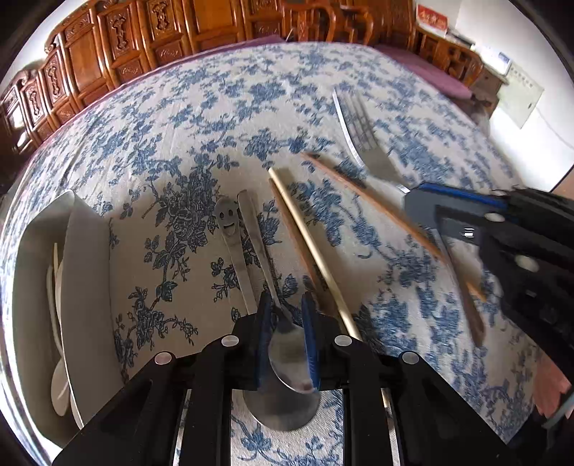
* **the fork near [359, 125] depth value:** 107 mm.
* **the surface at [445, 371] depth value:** 107 mm.
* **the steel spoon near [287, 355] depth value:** 109 mm.
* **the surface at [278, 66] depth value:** 286 mm.
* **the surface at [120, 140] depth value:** 216 mm.
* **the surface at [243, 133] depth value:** 201 mm.
